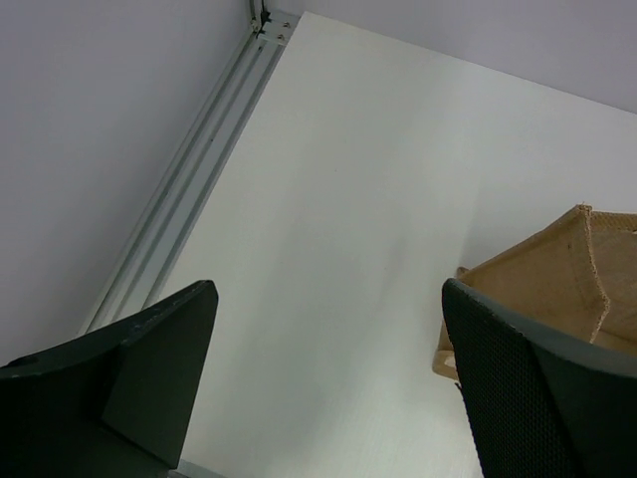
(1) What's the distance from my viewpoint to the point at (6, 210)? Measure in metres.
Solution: Depth: 0.368 m.
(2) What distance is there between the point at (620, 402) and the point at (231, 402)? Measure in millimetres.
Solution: About 473 mm apart.
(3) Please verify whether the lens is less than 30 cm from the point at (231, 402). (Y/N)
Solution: N
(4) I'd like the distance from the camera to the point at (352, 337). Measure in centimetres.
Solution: About 50.1 cm.
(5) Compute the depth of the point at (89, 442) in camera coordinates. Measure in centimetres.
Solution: I'd say 7.3 cm.
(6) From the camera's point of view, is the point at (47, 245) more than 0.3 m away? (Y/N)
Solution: Y
